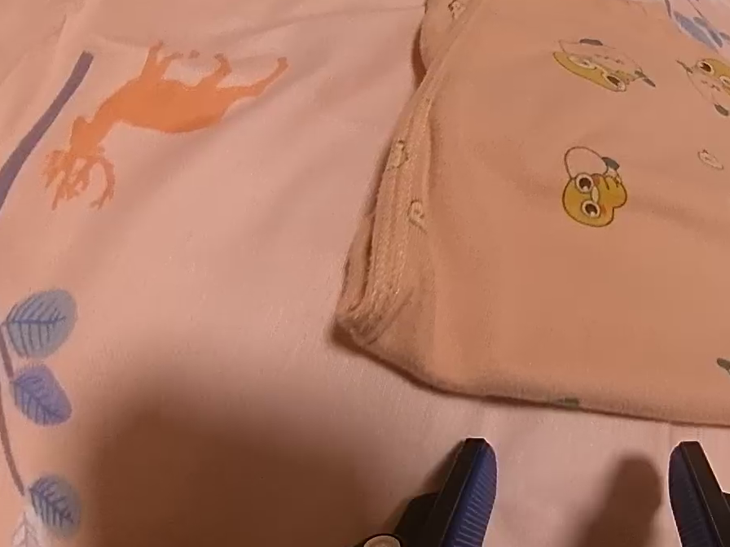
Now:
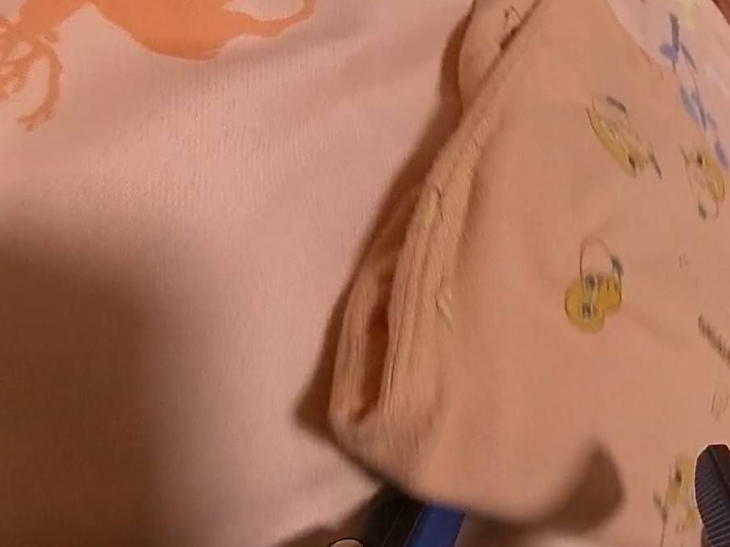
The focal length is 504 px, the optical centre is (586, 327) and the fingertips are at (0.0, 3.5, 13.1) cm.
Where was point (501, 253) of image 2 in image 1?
[473, 173]
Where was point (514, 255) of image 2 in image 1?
[488, 173]
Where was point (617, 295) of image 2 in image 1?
[621, 189]
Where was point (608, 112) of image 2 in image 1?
[579, 50]
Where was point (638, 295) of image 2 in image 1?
[650, 189]
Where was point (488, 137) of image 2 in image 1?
[437, 92]
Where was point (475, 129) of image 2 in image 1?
[425, 91]
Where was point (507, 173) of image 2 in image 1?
[463, 113]
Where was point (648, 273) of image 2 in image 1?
[660, 169]
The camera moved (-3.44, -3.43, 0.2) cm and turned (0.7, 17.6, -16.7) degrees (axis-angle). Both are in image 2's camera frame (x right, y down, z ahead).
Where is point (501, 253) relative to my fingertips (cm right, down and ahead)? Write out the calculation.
Match in image 1: (473, 173)
Lens distortion: small
Without the rotation = (473, 173) rotated by (-0.7, -17.6, 16.7) degrees = (353, 110)
Disparity in x = 353 - 501 = -148 px
Pixels from centre = 353 - 586 = -233 px
Depth = (focal length * move right - pixels from centre * move ahead) / disparity = (504 * (-3.44) - (-233) * 0.2) / (-148) = (-1733.76 - (-46.6)) / (-148) = -1687.16 / (-148) = 11.4 cm
Right of the camera = (x - centre x) * depth / focal length = (501 - 586) * 11.4 / 504 = -1.9 cm
Down from the camera = (y - centre y) * depth / focal length = (253 - 327) * 11.4 / 504 = -1.7 cm
From the fingertips = (right, down, depth) - fingertips = (-1.9, -1.7, 11.4) - (0.0, 3.5, 13.1) = (-1.9, -5.2, -1.7) cm
Would closing now pinch that exact spot? no
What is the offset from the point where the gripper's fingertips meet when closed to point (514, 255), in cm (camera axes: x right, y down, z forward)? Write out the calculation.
Match in image 1: (488, 173)
Lens distortion: small
Without the rotation = (488, 173) rotated by (-0.7, -17.6, 16.7) degrees = (370, 117)
Disparity in x = 370 - 514 = -144 px
Pixels from centre = 370 - 586 = -216 px
Depth = (focal length * move right - pixels from centre * move ahead) / disparity = (504 * (-3.44) - (-216) * 0.2) / (-144) = (-1733.76 - (-43.2)) / (-144) = -1690.56 / (-144) = 11.7 cm
Right of the camera = (x - centre x) * depth / focal length = (514 - 586) * 11.7 / 504 = -1.7 cm
Down from the camera = (y - centre y) * depth / focal length = (255 - 327) * 11.7 / 504 = -1.7 cm
From the fingertips = (right, down, depth) - fingertips = (-1.7, -1.7, 11.7) - (0.0, 3.5, 13.1) = (-1.7, -5.2, -1.4) cm
Would closing now pinch that exact spot? no
